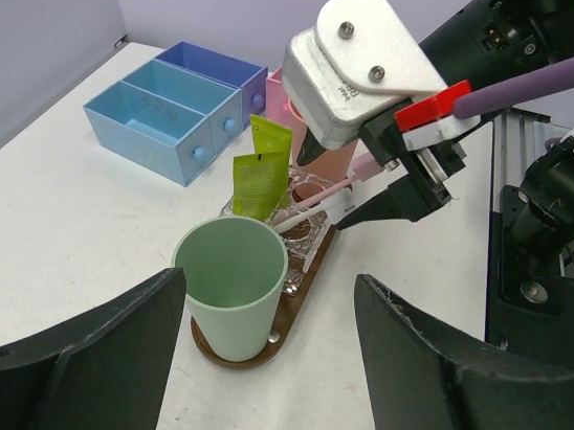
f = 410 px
Prompt: If the gripper were to line up with the white toothbrush seen at 304,217, would it shift left or right?
Response: Hmm, right.

Prompt: Would the hand remain short of the white toothbrush seen at 304,217 following a 40 cm forward move along its axis? Write 1 for yes and 0 for no.
Response: 0

Prompt: Measured only along the gripper's pointing direction, how far away from the fingertips is the pink toothbrush seen at 356,173 (centimeters)?
Response: 20.9 cm along the approach axis.

Prompt: Relative to the hand, does the pink toothbrush seen at 356,173 fall on the left or right?
Response: For the pink toothbrush seen at 356,173, it's right.

